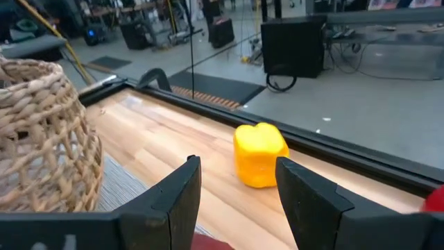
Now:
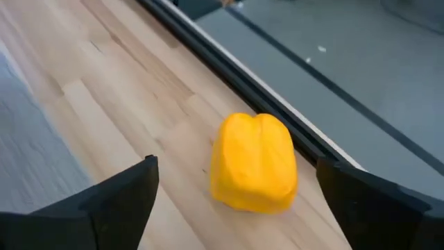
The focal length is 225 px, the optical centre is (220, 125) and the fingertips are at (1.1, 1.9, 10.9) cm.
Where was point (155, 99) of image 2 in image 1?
[192, 147]
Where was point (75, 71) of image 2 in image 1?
[140, 145]
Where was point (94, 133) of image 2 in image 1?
[157, 172]
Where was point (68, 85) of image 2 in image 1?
[136, 153]
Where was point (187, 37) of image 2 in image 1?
[206, 110]
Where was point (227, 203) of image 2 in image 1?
[251, 185]
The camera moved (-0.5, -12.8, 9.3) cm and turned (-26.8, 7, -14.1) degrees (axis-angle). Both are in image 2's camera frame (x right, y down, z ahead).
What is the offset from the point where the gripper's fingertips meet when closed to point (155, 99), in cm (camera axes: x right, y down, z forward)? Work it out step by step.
Same point in image 1: (192, 147)
Lens distortion: small
With the camera's turn undone = (192, 147) rotated by (26.8, -7, 14.1) degrees = (169, 25)
Parallax in y = 25 - 99 = -74 px
Pixels from centre = 25 - 125 = -100 px
Depth = (focal length * move down - pixels from centre * move ahead) / parallax = (225 * (-12.8) - (-100) * 9.3) / (-74) = (-2880 - (-930)) / (-74) = -1950 / (-74) = 26.4 cm
Right of the camera = (x - centre x) * depth / focal length = (155 - 220) * 26.4 / 225 = -7.6 cm
Down from the camera = (y - centre y) * depth / focal length = (99 - 125) * 26.4 / 225 = -3.1 cm
From the fingertips = (right, down, depth) - fingertips = (-7.6, -3.1, 26.4) - (1.1, 1.9, 10.9) = (-8.7, -5.0, 15.5) cm
Between the fingers? no
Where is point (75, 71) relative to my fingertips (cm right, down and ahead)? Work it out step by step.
Same point in image 1: (140, 145)
Lens distortion: small
With the camera's turn undone = (140, 145) rotated by (26.8, -7, 14.1) degrees = (109, 6)
Parallax in y = 6 - 71 = -65 px
Pixels from centre = 6 - 125 = -119 px
Depth = (focal length * move down - pixels from centre * move ahead) / parallax = (225 * (-12.8) - (-119) * 9.3) / (-65) = (-2880 - (-1106.7)) / (-65) = -1773.3 / (-65) = 27.3 cm
Right of the camera ≈ -17.8 cm
Down from the camera ≈ -6.6 cm
From the fingertips = (right, down, depth) - fingertips = (-17.8, -6.6, 27.3) - (1.1, 1.9, 10.9) = (-18.9, -8.5, 16.4) cm
Between the fingers? no
